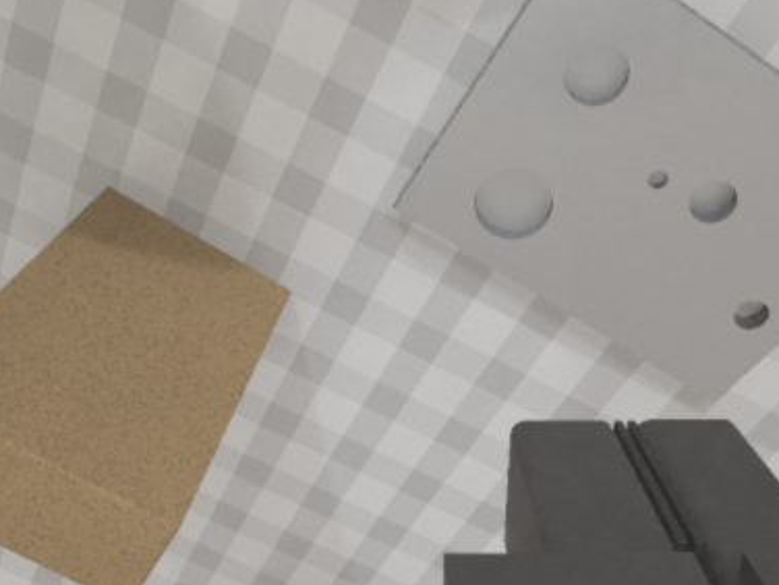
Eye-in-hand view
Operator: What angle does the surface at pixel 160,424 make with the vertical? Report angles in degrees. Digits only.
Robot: 0
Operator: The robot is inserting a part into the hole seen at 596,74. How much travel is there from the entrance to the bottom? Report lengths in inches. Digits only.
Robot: 0.2
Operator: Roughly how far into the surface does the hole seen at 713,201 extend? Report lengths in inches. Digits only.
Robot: 0.3
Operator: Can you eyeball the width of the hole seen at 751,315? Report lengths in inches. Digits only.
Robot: 0.4
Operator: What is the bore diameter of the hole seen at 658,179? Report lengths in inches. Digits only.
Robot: 0.2
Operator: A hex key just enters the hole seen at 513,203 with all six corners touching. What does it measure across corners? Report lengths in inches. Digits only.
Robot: 0.9
